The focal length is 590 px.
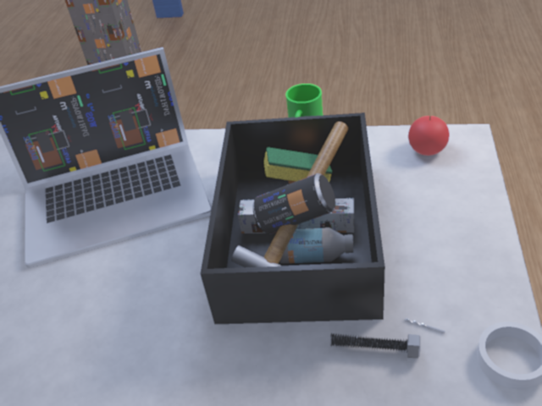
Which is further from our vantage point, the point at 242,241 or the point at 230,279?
the point at 242,241

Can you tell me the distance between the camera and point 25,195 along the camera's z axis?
1.198m

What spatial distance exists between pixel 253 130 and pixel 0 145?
0.638 metres

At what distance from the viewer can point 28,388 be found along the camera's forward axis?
874 mm

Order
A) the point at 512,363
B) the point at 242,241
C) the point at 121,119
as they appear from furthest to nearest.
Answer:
the point at 121,119 → the point at 242,241 → the point at 512,363

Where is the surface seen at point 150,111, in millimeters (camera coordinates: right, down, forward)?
(-247, -188, 1211)

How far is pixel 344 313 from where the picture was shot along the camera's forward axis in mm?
890

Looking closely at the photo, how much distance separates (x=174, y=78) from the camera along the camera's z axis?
273.9cm

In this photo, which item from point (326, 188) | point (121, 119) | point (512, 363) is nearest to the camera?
point (512, 363)

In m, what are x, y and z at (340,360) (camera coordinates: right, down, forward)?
(0.100, 0.227, 0.852)

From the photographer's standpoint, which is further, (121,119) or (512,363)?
(121,119)

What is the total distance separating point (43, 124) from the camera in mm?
1165

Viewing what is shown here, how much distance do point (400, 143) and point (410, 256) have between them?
313 millimetres

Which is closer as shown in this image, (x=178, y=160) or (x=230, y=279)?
(x=230, y=279)

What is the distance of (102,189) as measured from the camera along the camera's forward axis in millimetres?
1187

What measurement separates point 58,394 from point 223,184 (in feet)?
1.349

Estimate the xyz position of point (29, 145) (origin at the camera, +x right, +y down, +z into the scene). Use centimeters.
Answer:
(-48.0, -11.3, 117.7)

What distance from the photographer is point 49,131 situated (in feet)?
3.852

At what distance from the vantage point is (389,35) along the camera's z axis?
281.7 cm

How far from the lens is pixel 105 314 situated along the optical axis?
962 millimetres

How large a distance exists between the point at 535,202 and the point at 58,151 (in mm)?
1456

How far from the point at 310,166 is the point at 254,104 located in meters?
1.522

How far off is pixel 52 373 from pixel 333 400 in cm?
42.0
